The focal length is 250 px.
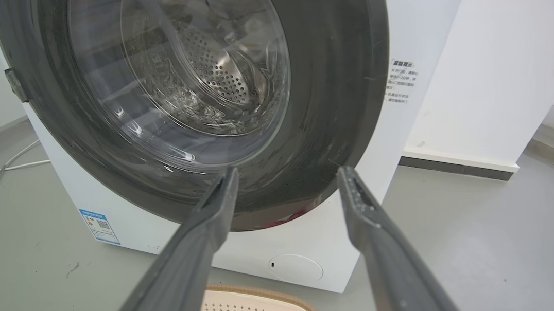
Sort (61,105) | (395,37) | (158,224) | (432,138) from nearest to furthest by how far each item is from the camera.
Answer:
(395,37) < (61,105) < (158,224) < (432,138)

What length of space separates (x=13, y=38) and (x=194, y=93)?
0.784 feet

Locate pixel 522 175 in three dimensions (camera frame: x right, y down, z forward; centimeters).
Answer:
(104.0, 8.2, 99.9)

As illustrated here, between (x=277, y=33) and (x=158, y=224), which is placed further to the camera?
(x=158, y=224)

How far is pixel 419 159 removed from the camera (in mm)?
991

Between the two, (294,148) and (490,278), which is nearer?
(294,148)

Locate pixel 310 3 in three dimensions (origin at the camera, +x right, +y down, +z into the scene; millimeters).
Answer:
(30, -136, 223)

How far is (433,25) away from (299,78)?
14.4 cm

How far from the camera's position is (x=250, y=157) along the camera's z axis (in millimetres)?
373

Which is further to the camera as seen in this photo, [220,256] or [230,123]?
[220,256]

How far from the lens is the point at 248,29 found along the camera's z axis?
0.32 meters

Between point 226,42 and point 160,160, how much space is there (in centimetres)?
20.8

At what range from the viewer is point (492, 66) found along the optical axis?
2.495 feet

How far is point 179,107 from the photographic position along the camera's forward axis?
424 mm

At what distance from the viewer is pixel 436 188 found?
0.92 meters

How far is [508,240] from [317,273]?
2.145 ft

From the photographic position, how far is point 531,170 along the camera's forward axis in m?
1.02

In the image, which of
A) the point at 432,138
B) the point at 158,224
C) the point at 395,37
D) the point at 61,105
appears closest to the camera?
the point at 395,37

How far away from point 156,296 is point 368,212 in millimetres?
65

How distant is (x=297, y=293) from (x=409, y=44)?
1.773 feet

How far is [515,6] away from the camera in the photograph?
0.67m

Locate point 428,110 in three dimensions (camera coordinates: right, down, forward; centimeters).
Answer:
(54.0, -16.3, 88.0)

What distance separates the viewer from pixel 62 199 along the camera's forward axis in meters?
0.79
